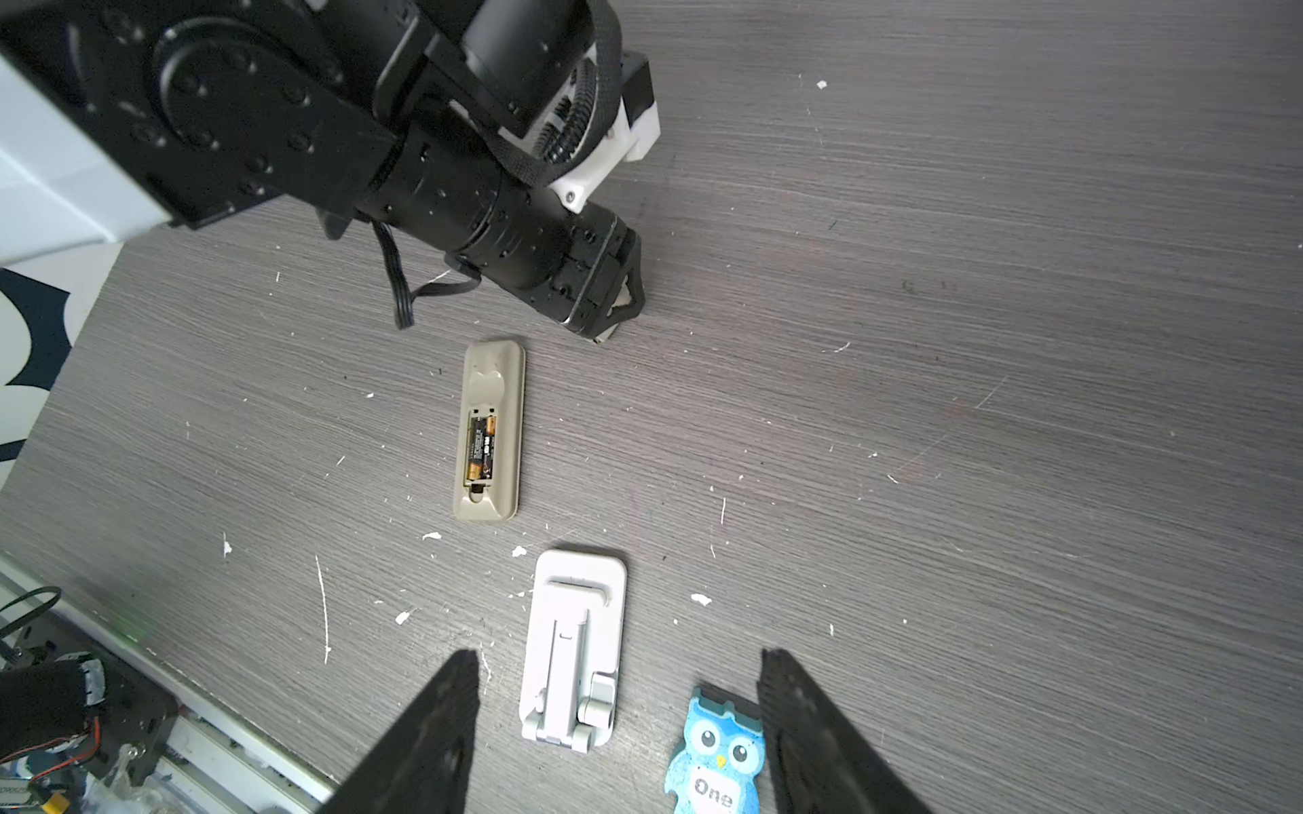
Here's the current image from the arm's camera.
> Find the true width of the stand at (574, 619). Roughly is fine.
7 centimetres
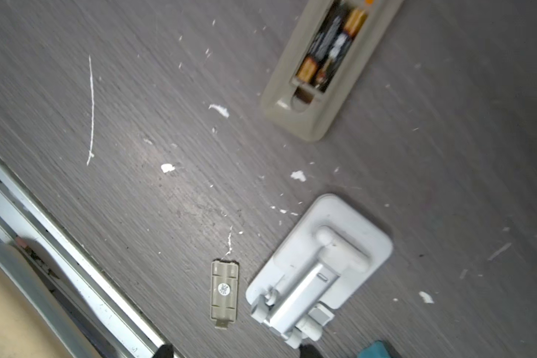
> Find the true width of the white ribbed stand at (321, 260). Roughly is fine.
7 centimetres
